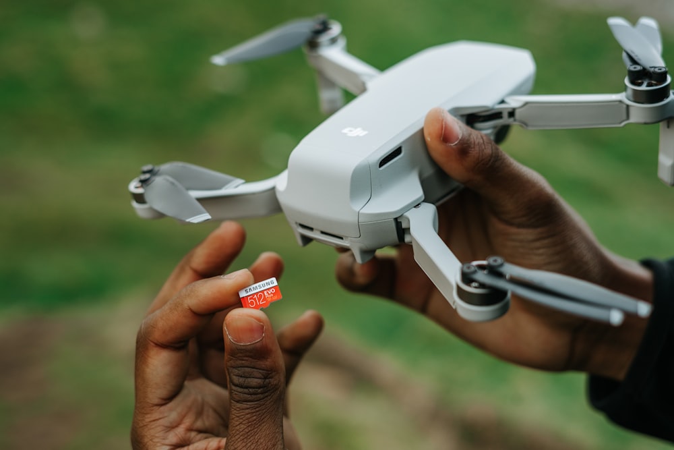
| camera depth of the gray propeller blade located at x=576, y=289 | 36.2 centimeters. |
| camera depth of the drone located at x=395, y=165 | 41.4 centimeters. |
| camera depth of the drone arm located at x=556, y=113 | 44.1 centimeters. |
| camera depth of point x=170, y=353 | 43.3 centimeters. |
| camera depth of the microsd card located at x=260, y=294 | 40.5 centimeters. |
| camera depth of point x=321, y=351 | 64.1 centimeters. |
